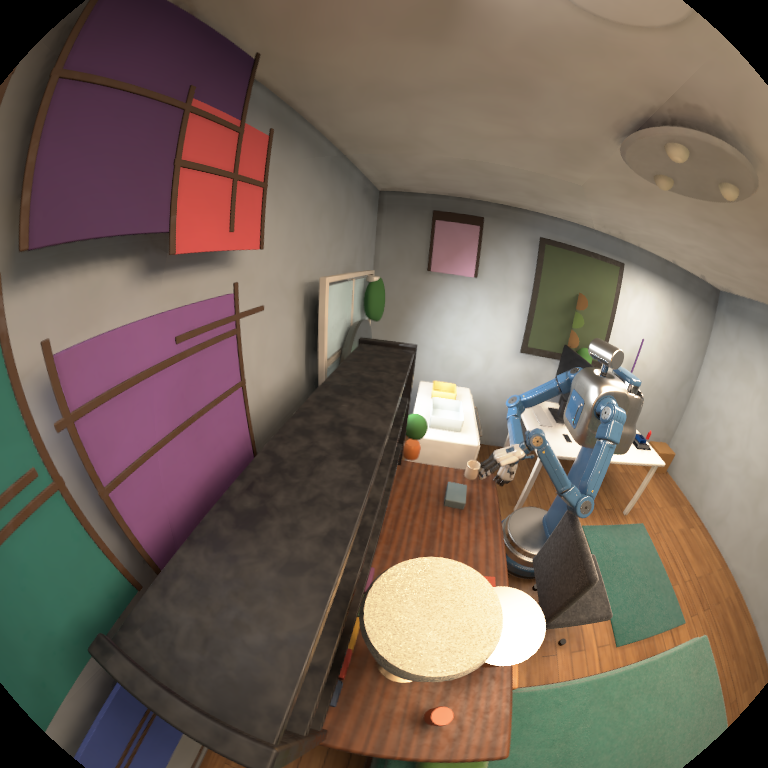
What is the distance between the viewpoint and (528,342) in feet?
9.036

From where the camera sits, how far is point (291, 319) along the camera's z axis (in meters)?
1.365

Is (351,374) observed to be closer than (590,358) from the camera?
Yes

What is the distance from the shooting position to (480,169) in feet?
4.933

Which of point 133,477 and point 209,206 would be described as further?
point 209,206

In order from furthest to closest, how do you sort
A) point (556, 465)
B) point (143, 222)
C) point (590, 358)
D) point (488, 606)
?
1. point (590, 358)
2. point (556, 465)
3. point (488, 606)
4. point (143, 222)

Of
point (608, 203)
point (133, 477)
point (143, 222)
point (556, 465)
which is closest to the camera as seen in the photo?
point (143, 222)

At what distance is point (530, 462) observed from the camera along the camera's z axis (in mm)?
3089

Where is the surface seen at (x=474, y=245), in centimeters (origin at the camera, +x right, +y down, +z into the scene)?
(86.5, -132.4, 249.9)

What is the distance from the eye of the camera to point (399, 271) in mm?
2802

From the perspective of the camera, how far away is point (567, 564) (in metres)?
1.037

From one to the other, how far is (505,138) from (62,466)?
195.7 cm

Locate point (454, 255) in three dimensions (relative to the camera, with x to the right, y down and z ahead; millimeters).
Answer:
(677, -1235, 2578)

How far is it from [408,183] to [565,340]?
2.190 meters

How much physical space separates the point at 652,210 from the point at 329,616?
2.585m

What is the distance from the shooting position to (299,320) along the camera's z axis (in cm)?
145.5

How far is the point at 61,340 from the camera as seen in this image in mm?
320

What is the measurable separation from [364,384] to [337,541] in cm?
68.6

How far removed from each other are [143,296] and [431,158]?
1766 millimetres

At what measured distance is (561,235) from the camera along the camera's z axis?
7.555 ft

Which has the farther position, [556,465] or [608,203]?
[608,203]

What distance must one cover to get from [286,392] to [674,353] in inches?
169.31

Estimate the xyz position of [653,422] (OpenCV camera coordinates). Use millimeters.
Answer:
(3694, 528, 2791)
